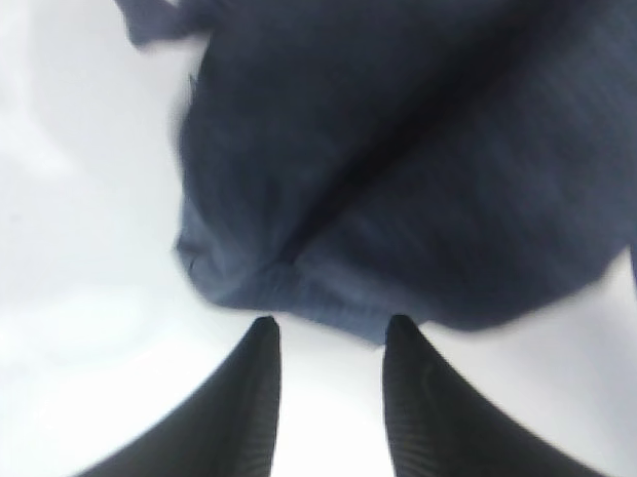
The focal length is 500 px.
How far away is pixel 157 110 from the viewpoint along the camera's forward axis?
0.309 m

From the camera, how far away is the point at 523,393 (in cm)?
27.4

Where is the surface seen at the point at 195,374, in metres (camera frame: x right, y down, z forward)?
(-0.068, 0.076, 0.286)

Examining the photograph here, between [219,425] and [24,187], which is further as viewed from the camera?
[24,187]

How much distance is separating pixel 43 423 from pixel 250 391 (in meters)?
0.260

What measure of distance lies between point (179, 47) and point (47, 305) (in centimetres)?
17.3

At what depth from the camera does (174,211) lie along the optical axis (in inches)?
11.81

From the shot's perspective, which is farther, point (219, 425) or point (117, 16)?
point (117, 16)

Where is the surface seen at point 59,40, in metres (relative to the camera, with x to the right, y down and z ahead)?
(-0.164, -0.126, 0.319)

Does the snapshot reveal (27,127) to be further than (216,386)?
Yes

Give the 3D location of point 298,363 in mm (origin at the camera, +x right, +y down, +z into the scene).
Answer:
(-11, 69, 283)

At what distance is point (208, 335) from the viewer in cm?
28.9

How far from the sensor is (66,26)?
321 millimetres

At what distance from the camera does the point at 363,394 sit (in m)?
0.279

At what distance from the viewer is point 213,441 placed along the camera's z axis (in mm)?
71

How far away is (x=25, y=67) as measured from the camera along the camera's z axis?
12.53 inches

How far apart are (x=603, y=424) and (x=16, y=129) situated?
37.5 centimetres

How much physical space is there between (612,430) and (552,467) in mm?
249

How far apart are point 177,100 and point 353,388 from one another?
200 mm

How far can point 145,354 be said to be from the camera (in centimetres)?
29.0

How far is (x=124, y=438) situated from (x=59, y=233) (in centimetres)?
12.4
